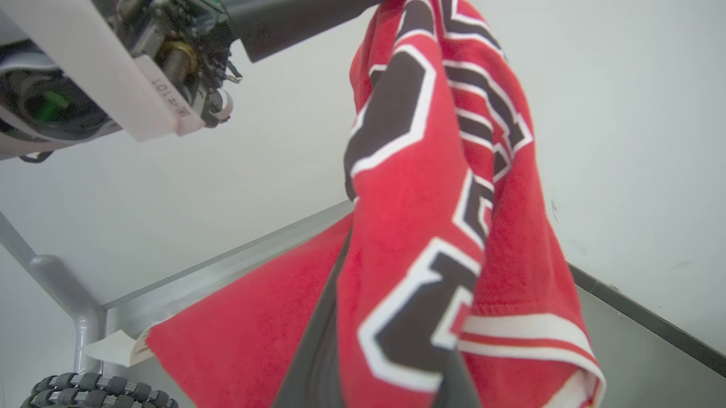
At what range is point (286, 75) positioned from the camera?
0.59m

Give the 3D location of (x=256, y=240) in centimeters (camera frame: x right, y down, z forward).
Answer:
(-29.1, 4.1, 75.6)

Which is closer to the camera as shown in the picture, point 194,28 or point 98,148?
point 194,28

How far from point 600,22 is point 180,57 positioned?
0.75 m

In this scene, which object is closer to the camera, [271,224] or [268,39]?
[268,39]

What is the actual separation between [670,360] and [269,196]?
3.263 feet

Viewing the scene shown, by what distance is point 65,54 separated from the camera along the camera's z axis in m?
0.07

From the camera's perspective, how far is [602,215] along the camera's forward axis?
0.64 metres

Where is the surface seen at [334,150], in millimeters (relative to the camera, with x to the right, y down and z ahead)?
(-82, -203, 762)

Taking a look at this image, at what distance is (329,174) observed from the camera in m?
0.79

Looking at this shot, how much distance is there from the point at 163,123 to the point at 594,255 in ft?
2.85

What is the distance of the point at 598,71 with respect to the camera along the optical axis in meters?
0.56

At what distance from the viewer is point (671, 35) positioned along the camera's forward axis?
1.470ft

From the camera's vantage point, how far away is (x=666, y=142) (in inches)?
19.85

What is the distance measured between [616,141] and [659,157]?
0.260ft

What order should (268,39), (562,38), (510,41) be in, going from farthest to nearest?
(510,41) > (562,38) > (268,39)

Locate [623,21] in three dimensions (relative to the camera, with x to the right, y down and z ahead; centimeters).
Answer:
(48.1, -38.0, 49.6)

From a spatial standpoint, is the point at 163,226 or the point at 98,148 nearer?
the point at 98,148

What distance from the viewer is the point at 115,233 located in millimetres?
574

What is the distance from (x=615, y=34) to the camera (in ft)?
1.69

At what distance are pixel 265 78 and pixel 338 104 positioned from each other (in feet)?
0.59

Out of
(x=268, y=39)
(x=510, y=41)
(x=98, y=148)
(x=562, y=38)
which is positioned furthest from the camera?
(x=510, y=41)

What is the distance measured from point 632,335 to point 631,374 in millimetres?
88
